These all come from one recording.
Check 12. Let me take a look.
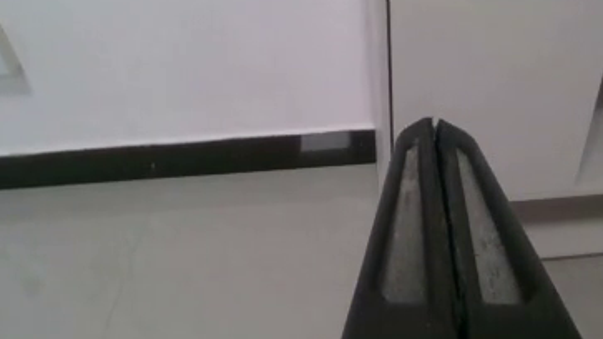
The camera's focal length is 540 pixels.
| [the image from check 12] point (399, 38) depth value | 19.8 in |
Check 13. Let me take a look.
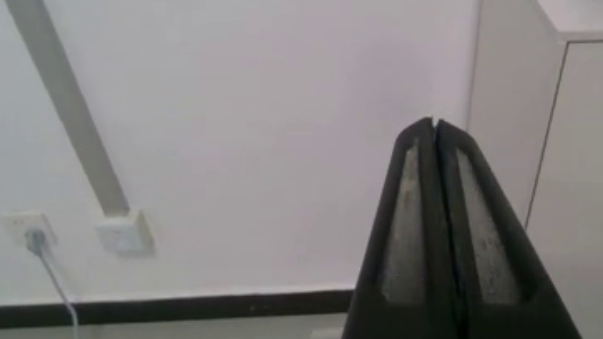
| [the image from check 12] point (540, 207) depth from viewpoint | 28.9 in |
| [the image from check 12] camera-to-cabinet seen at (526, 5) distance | 18.8 in |
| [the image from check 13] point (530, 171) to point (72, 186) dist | 25.8 in |
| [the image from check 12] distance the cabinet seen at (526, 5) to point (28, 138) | 29.6 in |
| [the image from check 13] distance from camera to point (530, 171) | 18.4 in |
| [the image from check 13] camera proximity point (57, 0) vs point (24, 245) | Point (57, 0) |
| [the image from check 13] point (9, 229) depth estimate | 35.4 in |
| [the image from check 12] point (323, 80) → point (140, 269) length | 14.8 in |
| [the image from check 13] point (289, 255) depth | 36.4 in |
